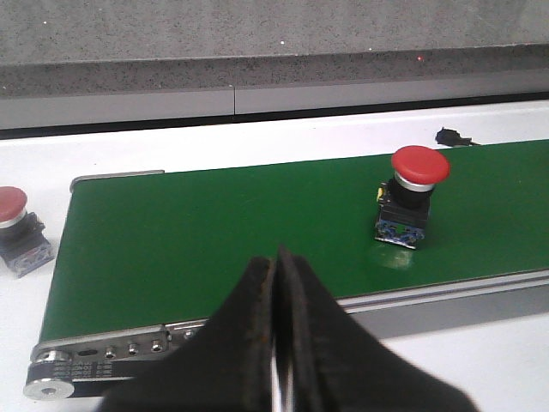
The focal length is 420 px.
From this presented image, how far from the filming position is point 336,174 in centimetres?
39.0

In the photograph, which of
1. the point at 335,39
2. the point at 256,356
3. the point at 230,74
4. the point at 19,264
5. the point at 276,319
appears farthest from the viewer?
the point at 335,39

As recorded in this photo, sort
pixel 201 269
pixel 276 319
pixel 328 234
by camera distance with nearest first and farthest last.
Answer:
pixel 276 319, pixel 201 269, pixel 328 234

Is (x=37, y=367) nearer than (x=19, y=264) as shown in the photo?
Yes

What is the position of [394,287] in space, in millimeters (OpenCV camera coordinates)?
(85, 73, 304)

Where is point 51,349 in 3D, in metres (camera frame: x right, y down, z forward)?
(-0.137, 0.100, 0.260)

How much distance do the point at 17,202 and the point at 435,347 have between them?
13.98 inches

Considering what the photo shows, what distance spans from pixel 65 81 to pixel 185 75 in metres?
0.133

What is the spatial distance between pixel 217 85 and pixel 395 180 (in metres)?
0.285

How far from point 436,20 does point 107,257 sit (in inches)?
21.08

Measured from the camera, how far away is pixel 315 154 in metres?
0.518

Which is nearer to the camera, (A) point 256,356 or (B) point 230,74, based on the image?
(A) point 256,356

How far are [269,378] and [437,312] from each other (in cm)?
30.0

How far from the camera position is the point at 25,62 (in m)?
0.460

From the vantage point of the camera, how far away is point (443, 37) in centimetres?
55.8

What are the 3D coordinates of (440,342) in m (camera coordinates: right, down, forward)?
(0.135, 0.126, 0.345)

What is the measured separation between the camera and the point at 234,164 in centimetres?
50.0

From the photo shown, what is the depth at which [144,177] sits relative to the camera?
14.76 inches

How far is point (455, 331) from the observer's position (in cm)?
35.2

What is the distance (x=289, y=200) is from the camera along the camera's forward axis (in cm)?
36.4

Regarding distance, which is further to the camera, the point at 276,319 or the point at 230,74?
the point at 230,74

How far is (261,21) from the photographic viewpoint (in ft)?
1.872

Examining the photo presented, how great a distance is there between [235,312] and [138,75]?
17.97 inches
